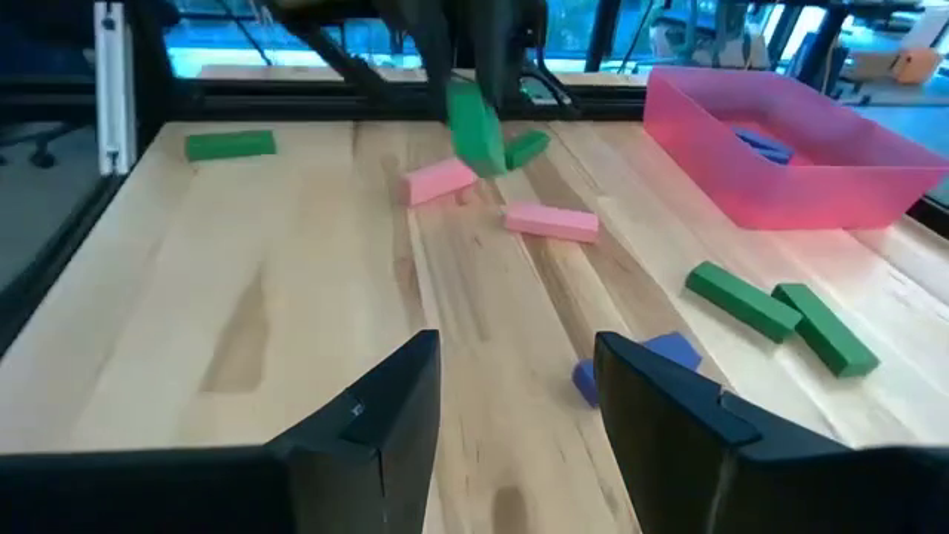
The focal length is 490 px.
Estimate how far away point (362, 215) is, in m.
0.391
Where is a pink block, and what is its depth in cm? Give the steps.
Position in the image: (539, 220)
Opposite edges: (506, 214), (598, 229)
Span in pixels = √((598 - 506)² + (229 - 214)²) = 93 px
Real span ≈ 7.4 cm
Depth = focal length · real span / span in pixels = 490 · 7.4 / 93 = 39.0 cm
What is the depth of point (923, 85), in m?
3.498
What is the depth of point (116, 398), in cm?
24.5
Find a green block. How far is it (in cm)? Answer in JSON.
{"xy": [762, 312], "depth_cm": 32.3}
